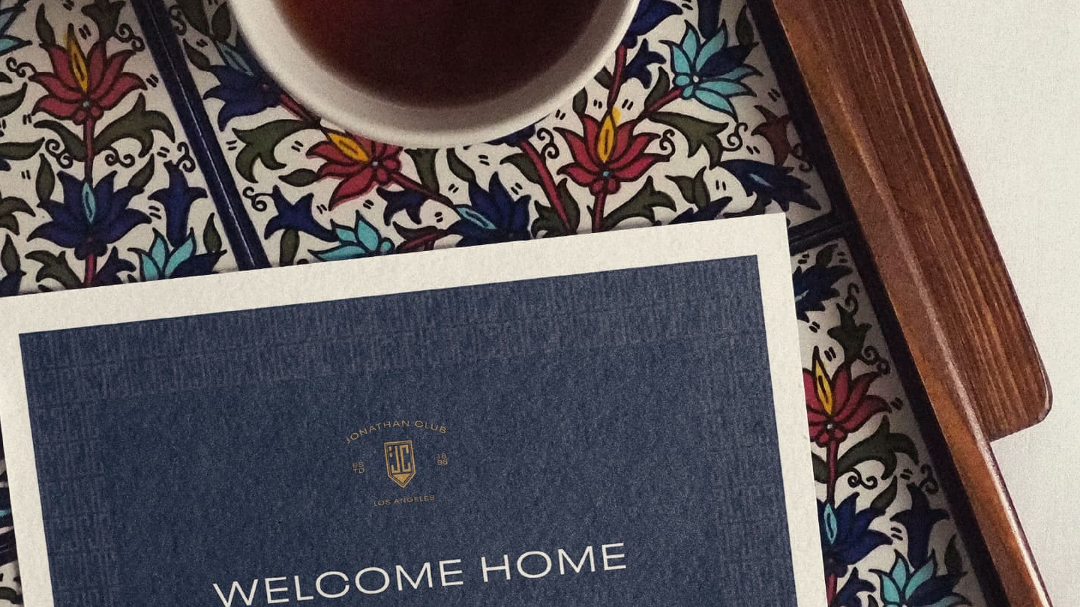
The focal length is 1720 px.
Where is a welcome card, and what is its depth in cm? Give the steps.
Position in the image: (415, 532)
Endpoints: (20, 565), (811, 506)
Size in the image = sqrt((811 - 20)^2 + (565 - 506)^2) = 793 px
Actual size ≈ 16.4 cm
Depth = focal length * actual size / size in the image = 1720 * 16.4 / 793 = 35.6 cm
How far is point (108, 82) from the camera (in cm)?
35.0
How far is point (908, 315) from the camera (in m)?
0.35
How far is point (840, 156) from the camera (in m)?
0.35
